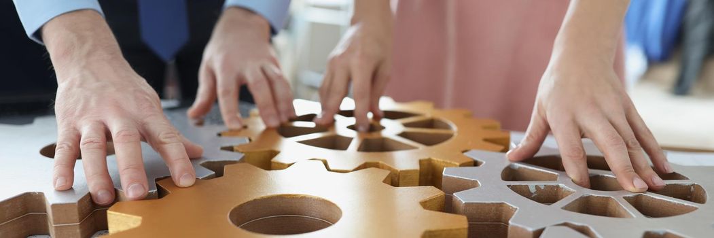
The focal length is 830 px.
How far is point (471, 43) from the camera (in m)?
1.333
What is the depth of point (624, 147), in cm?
81.4
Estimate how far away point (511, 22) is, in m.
1.285
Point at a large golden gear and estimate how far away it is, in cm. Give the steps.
Pixel: (378, 147)
Edge pixels: (221, 134), (508, 141)
Span in pixels = √((508 - 221)² + (141 - 134)²) = 287 px
True span ≈ 35.0 cm
Distance = focal length × true span / span in pixels = 830 × 35.0 / 287 = 101.2 cm
